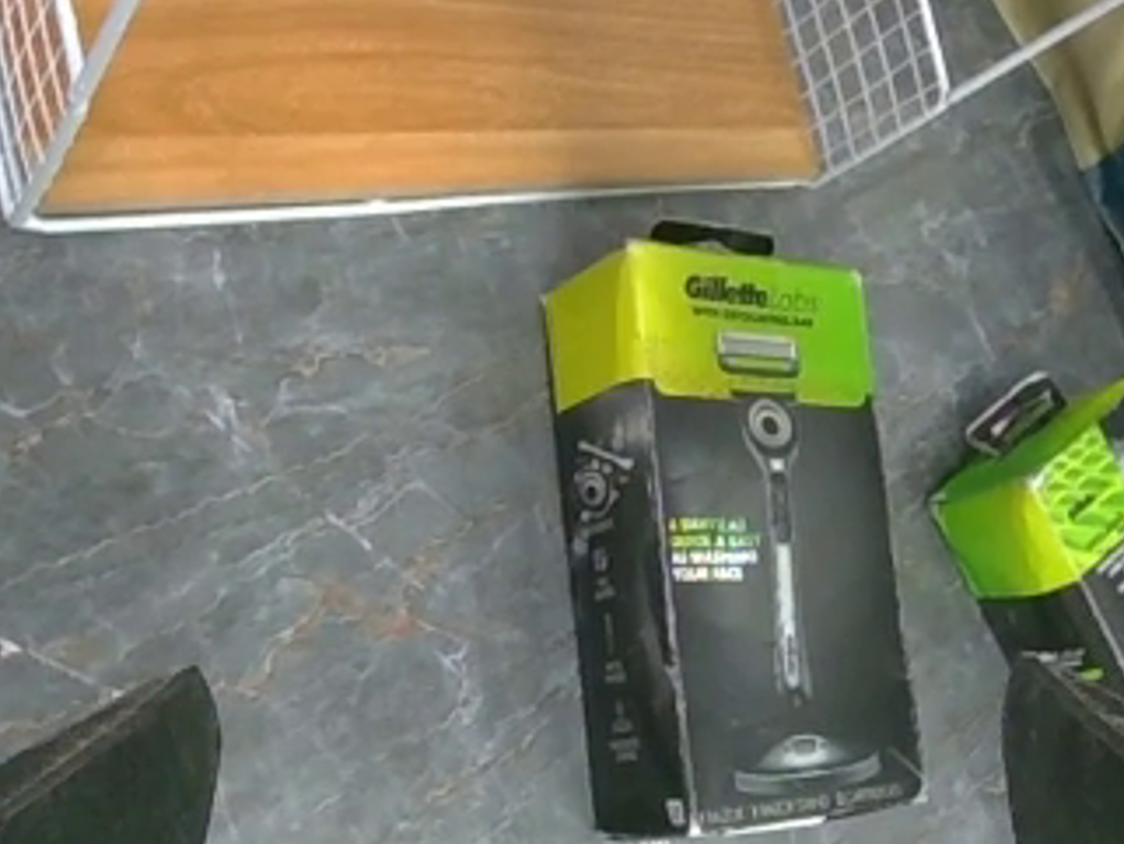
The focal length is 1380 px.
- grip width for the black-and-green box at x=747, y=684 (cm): 10.8
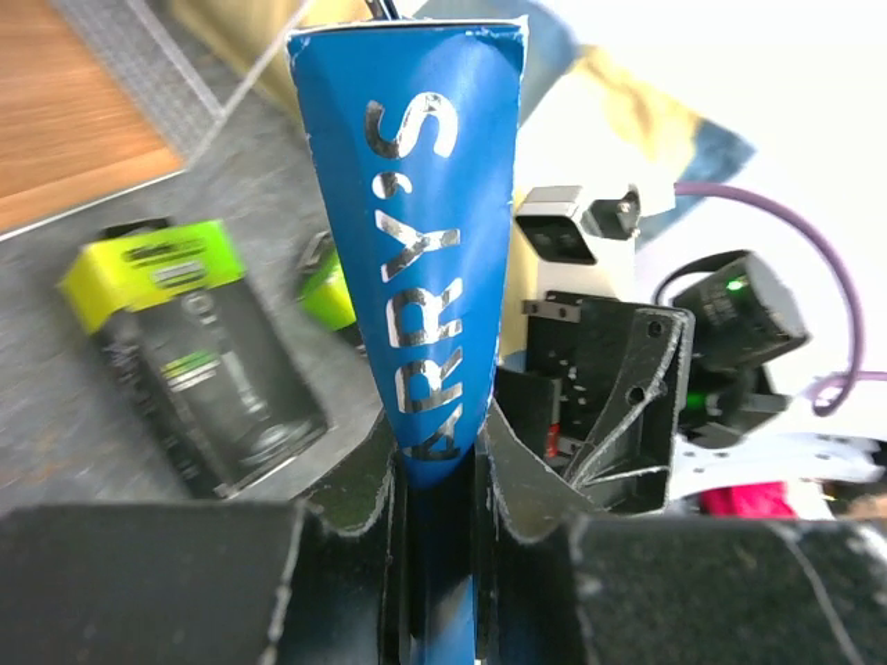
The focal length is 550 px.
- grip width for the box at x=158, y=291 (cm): 10.5
